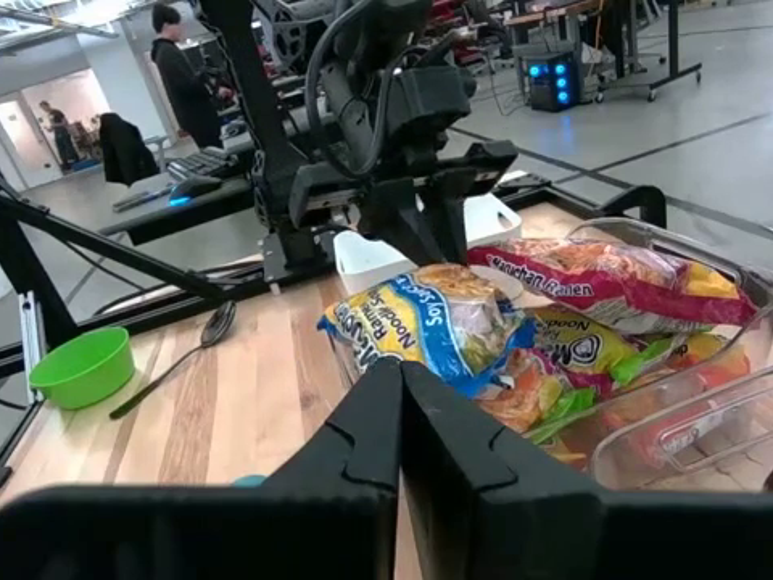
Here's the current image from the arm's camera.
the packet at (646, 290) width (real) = 0.045 m
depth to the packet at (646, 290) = 0.281 m
